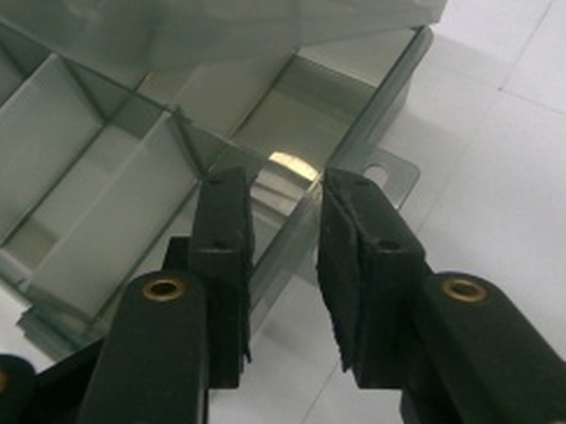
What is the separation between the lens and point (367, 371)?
0.269 ft

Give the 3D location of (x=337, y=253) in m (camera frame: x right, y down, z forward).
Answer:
(0.009, 0.007, 0.090)

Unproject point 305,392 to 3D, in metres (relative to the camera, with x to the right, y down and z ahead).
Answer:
(0.006, 0.052, 0.148)

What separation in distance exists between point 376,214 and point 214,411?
0.304 ft

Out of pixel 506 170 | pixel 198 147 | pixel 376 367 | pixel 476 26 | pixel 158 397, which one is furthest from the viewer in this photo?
pixel 476 26

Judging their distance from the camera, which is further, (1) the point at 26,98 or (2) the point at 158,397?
(1) the point at 26,98

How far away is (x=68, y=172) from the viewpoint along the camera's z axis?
7.25 inches

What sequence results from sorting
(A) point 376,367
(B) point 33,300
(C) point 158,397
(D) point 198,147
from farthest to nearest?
(D) point 198,147, (B) point 33,300, (A) point 376,367, (C) point 158,397

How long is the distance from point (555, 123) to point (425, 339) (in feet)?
0.443

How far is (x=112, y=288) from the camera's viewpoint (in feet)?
0.526

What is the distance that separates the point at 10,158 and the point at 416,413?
5.69 inches

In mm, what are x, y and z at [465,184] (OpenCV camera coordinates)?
(59, -9, 169)

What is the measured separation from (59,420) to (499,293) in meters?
0.061

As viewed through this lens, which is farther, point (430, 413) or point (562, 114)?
point (562, 114)

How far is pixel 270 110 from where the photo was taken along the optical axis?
18.6 cm

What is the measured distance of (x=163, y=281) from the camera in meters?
0.071

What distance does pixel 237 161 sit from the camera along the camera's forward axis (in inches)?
5.64

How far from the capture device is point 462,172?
6.71 inches

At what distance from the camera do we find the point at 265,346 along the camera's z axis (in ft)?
0.504

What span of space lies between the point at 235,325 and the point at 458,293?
33 mm

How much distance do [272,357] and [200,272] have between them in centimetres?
8.5

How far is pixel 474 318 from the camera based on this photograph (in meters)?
0.066
